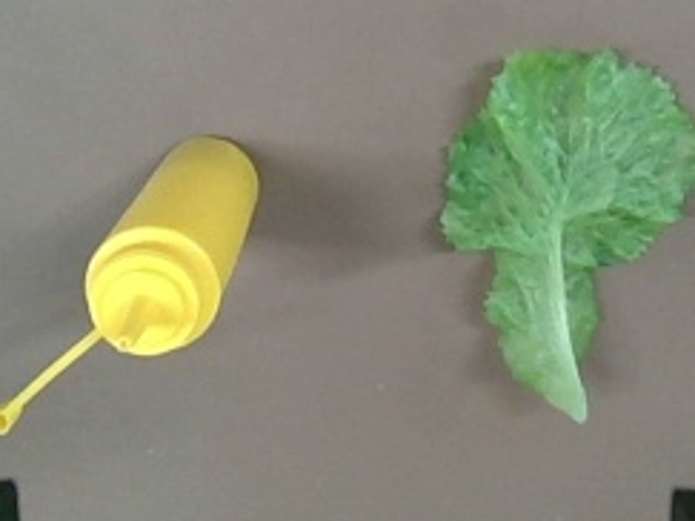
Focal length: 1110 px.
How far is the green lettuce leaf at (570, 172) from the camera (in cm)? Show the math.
Real span: about 13.9 cm
Edge pixels: (496, 328), (623, 62)
Span in the image = sqrt((623 - 496)^2 + (328 - 62)^2) = 295 px
Distance from the camera = focal length * real span / span in the image = 1110 * 13.9 / 295 = 52.3 cm
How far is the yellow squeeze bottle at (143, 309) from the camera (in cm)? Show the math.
Real span: about 4.3 cm
Edge pixels: (86, 270), (190, 341)
Span in the image = sqrt((190 - 86)^2 + (341 - 270)^2) = 126 px
Distance from the camera = focal length * real span / span in the image = 1110 * 4.3 / 126 = 37.9 cm
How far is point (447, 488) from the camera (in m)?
0.57
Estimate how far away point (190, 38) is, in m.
0.51
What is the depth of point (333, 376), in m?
0.55
